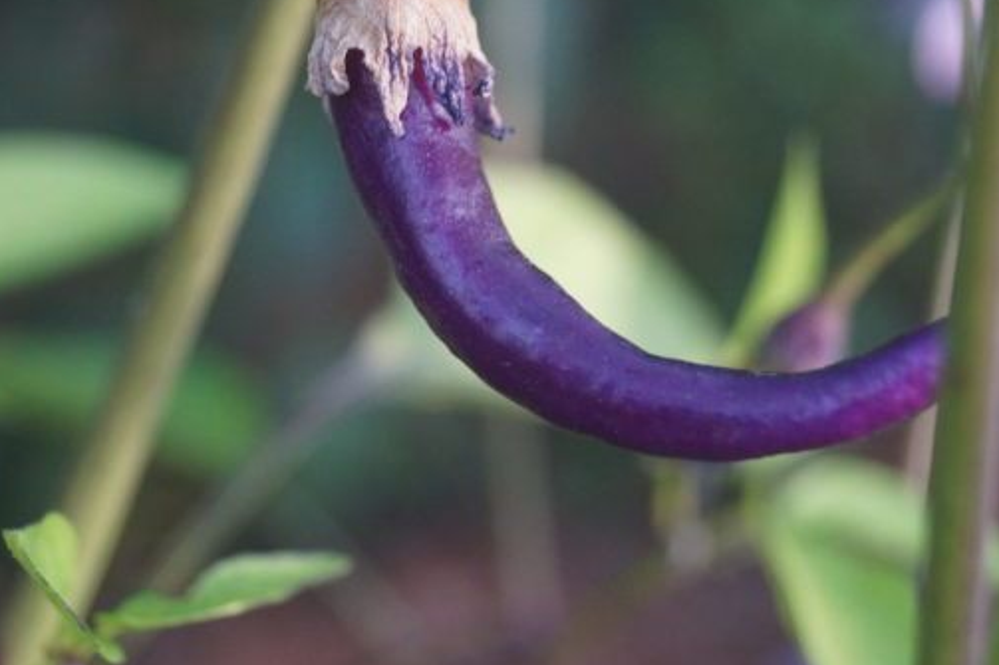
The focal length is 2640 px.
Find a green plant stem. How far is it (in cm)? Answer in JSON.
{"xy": [175, 288], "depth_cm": 17.9}
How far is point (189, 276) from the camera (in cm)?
17.9
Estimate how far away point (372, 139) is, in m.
0.151
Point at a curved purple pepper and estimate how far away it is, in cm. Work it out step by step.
Location: (598, 358)
Edges: (348, 167), (914, 411)
Apparent span = sqrt((914 - 348)^2 + (411 - 167)^2) = 616 px
Actual span ≈ 3.4 cm
Distance = focal length * actual span / apparent span = 2640 * 3.4 / 616 = 14.6 cm
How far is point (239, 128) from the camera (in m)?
0.175
